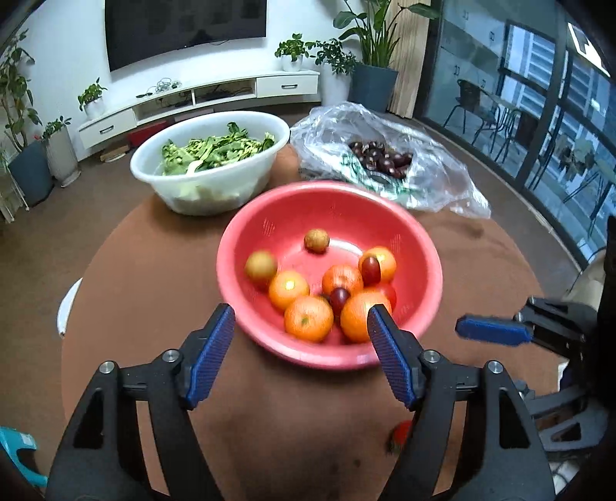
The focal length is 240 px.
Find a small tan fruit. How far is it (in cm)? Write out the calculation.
Location: (317, 239)
Endpoints: (304, 241), (329, 241)
Size in the image = 329 - 304 = 25 px
Real size: about 2.8 cm
Depth = focal length * real size / size in the image = 240 * 2.8 / 25 = 26.9 cm
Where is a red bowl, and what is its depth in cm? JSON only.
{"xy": [358, 220], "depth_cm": 27.6}
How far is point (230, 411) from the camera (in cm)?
15.9
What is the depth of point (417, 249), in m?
0.22
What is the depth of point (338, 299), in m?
0.20
